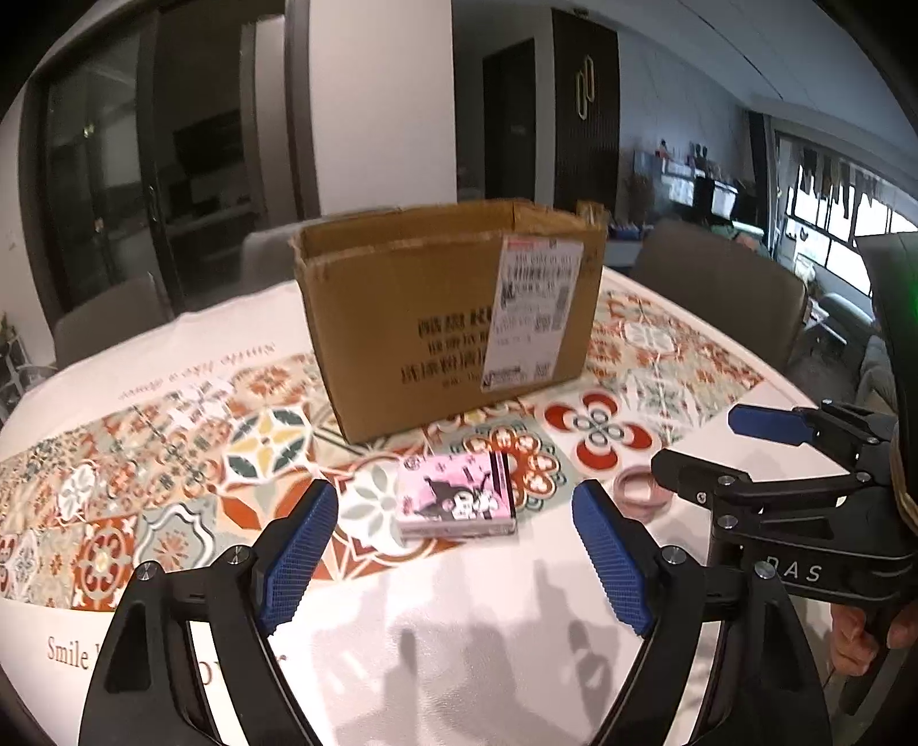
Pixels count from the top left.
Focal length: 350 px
[request] Which has the shorter real-world length, the cardboard box seen at x=400, y=288 or the small pink packet?
[reply] small pink packet
[request] Toward which side of the frame must the small pink packet be moved to get to the patterned tile cloth seen at x=179, y=477? Say left or right.
[reply] left
[request] Someone wants to drag the cardboard box seen at x=400, y=288 to the patterned tile cloth seen at x=179, y=477. Do they drag it right or left in the picture?
[reply] left
[request] For the cardboard box seen at x=400, y=288 to reach the small pink packet, which vertical direction in the image does it need to move?
[reply] down
[request] is the patterned tile cloth seen at x=179, y=477 down or up from the cardboard box seen at x=400, y=288 in the photo? one word answer
[reply] down
